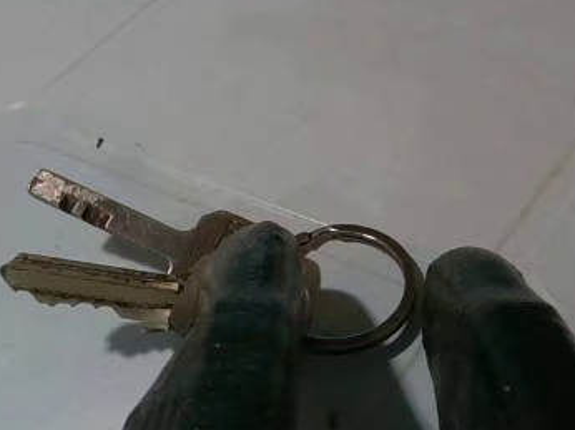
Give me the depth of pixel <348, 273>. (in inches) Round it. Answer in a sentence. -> The image puts pixel <348, 273> at a depth of 5 inches.
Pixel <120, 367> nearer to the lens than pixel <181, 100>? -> yes
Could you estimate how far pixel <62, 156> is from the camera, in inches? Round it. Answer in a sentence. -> The distance from the camera to pixel <62, 156> comes out to 6 inches.
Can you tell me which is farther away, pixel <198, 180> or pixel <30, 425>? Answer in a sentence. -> Between pixel <198, 180> and pixel <30, 425>, the one lying at greater depth is pixel <198, 180>.
